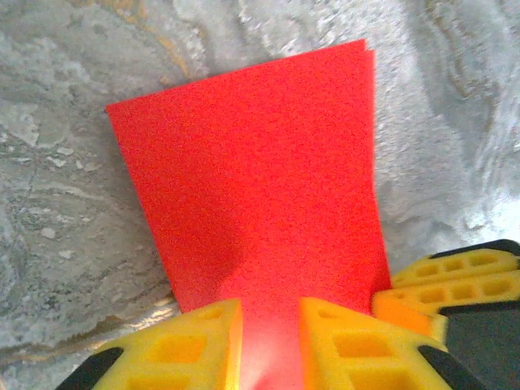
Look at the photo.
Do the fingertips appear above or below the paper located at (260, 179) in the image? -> below
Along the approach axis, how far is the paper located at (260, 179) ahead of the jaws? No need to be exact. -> 1 in
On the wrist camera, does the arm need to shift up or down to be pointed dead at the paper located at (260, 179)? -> up
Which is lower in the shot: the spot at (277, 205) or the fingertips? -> the fingertips
